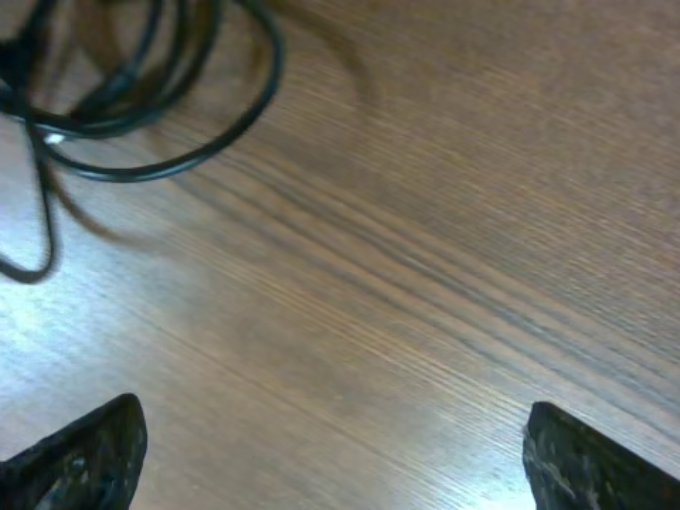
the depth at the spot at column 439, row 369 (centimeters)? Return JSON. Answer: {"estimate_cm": 21.3}
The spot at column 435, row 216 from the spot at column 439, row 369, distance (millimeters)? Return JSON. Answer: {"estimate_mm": 71}
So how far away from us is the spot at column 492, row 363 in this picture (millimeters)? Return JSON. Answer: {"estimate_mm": 208}
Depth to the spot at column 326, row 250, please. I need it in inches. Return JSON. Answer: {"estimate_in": 8.6}
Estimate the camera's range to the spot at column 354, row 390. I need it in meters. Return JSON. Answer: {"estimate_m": 0.222}
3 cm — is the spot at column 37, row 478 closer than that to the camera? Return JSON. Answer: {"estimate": false}
